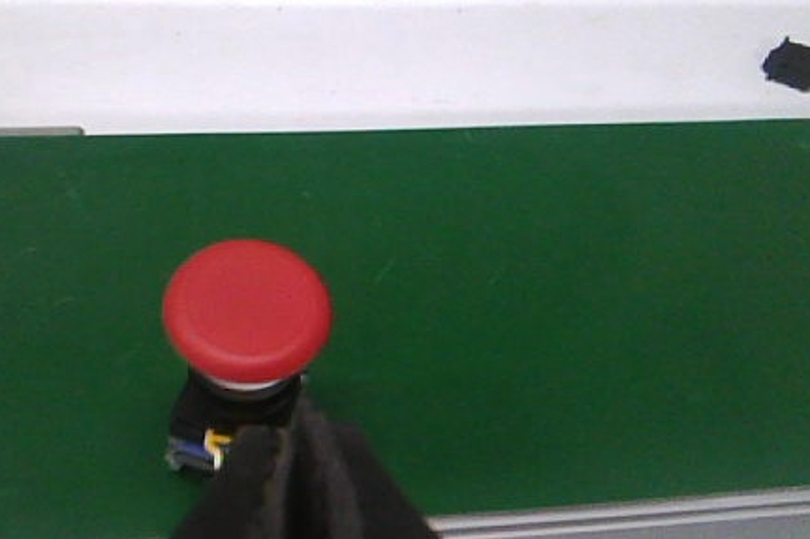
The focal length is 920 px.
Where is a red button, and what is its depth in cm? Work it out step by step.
Location: (247, 310)
Edge pixels: (164, 311), (331, 311)
Size in the image = 331 - 164 = 167 px
Real size ≈ 4.1 cm
Distance from the camera = focal length * real size / size in the image = 920 * 4.1 / 167 = 22.6 cm
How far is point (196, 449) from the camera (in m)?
0.253
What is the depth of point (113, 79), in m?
0.438
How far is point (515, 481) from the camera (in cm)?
27.0
